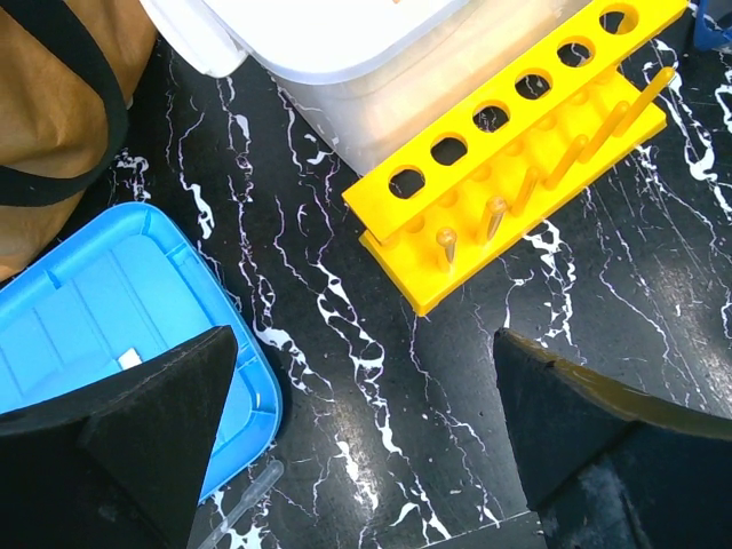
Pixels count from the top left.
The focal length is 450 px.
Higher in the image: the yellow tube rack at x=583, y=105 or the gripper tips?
The yellow tube rack at x=583, y=105
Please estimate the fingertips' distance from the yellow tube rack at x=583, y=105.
About 288 millimeters
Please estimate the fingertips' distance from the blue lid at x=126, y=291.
About 292 millimeters
